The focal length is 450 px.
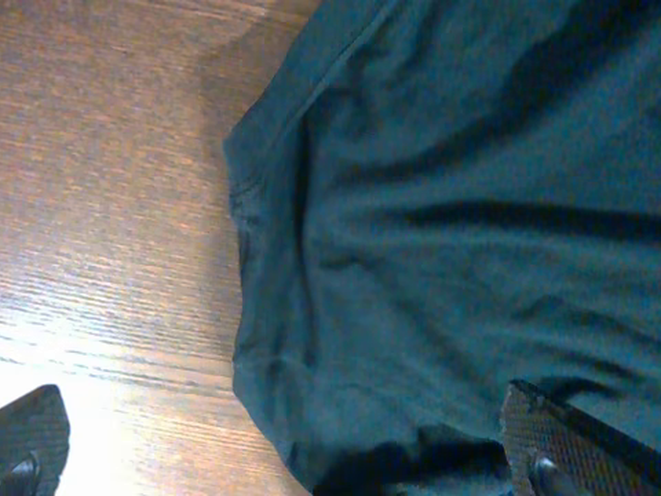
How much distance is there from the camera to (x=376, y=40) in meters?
0.169

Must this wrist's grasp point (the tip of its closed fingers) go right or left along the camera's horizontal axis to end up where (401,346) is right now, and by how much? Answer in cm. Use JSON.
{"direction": "right", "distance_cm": 4.1}

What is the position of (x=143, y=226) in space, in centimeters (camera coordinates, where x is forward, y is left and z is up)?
(18.3, 7.9, 0.9)

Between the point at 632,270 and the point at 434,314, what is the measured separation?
0.269 feet

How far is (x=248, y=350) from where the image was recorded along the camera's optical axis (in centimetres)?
19.6

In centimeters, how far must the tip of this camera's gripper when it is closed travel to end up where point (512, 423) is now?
4.7

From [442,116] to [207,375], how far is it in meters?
0.151

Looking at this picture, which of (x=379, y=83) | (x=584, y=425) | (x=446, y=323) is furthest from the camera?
(x=446, y=323)

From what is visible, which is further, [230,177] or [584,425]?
[230,177]

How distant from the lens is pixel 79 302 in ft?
0.624

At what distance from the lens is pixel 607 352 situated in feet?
0.670

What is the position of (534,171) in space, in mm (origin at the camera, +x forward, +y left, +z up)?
(184, -80, 30)

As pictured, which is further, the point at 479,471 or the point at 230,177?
the point at 479,471

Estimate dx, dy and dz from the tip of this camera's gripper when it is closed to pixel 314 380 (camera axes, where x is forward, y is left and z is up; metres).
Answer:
(0.106, -0.003, -0.026)

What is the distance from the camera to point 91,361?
198 mm

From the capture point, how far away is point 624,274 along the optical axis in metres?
0.196

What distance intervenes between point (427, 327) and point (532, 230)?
0.058m

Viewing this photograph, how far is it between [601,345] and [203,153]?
188 millimetres

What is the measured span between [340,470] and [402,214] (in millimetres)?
128

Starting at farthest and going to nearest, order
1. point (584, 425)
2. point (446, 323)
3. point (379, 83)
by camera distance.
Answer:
point (446, 323)
point (379, 83)
point (584, 425)

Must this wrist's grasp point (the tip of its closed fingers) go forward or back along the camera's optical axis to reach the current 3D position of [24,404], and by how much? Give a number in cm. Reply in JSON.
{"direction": "back", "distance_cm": 1.8}

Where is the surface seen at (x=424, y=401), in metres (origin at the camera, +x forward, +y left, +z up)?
(0.207, -0.042, -0.070)

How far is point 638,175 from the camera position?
0.188 meters

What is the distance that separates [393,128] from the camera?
0.578ft

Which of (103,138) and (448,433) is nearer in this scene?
(103,138)

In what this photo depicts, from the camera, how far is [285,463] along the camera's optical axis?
0.214 m

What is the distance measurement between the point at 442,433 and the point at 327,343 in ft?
0.235
